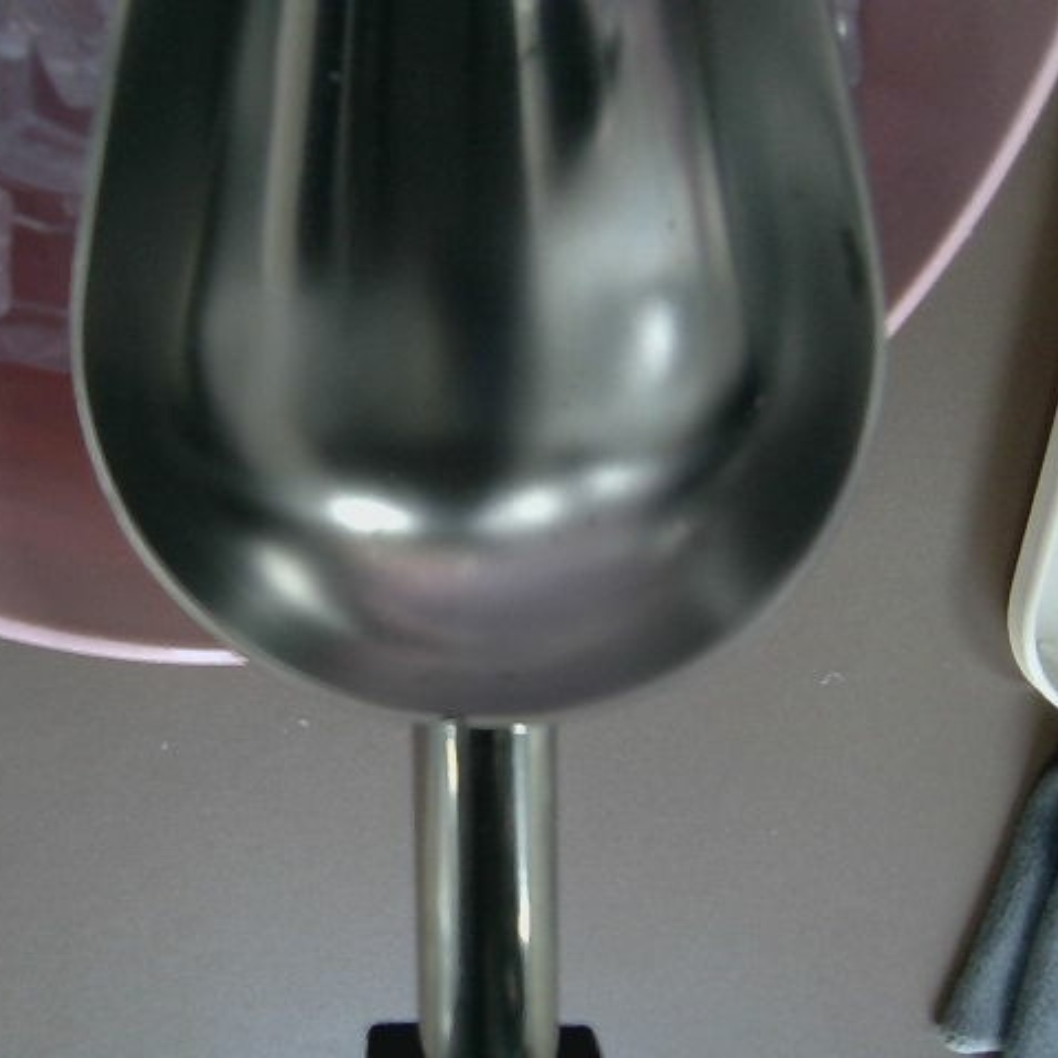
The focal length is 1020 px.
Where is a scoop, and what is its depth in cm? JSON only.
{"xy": [481, 298], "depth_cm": 11.9}
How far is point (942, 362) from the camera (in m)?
0.24
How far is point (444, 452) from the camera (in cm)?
11.8
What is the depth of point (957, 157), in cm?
16.3
